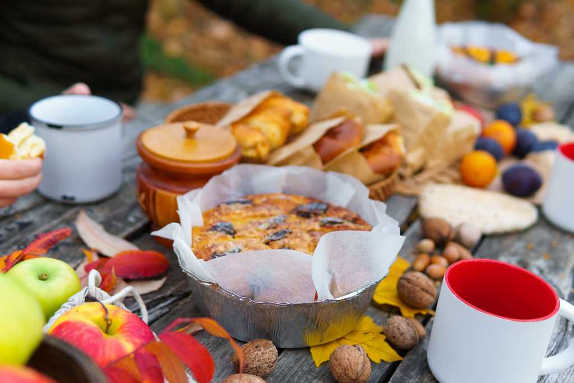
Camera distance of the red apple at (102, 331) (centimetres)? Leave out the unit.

64.1

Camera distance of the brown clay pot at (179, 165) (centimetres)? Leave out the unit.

79.1

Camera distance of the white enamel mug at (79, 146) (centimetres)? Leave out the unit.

85.2

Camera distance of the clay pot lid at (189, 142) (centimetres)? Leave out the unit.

82.0

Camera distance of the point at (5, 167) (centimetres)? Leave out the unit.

76.9

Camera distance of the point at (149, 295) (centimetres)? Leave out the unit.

77.0

